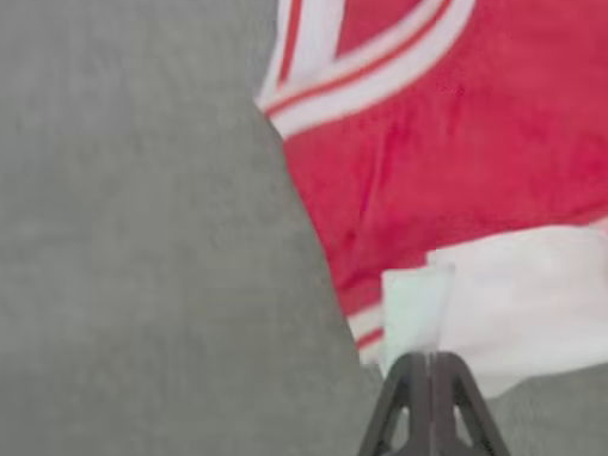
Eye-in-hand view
**Question:** What's the depth of the surface at <137, 36> in this frame?
**Answer:** 9.9in

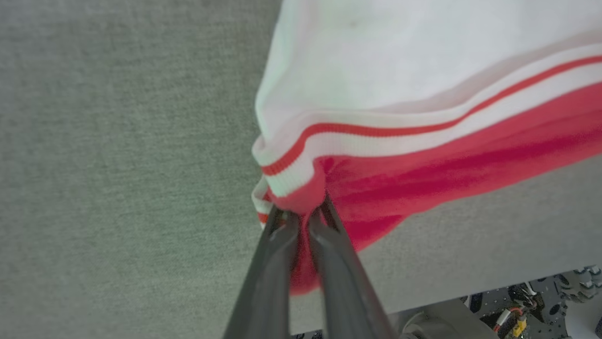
**Question:** What's the depth of the surface at <46, 237> in this frame?
**Answer:** 4.9in

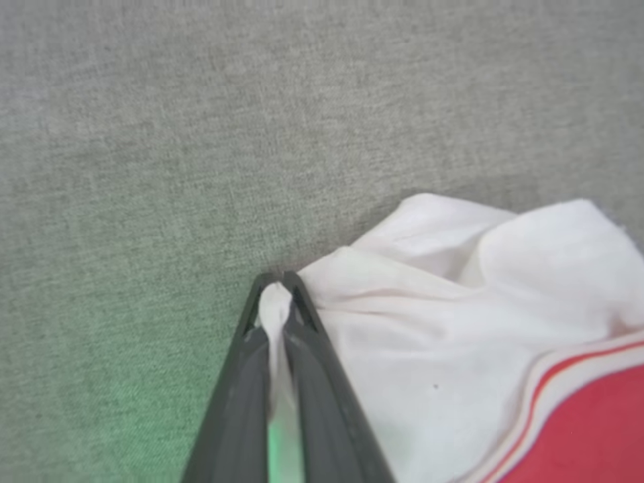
**Question:** What's the depth of the surface at <431, 128> in this frame?
**Answer:** 4.9in

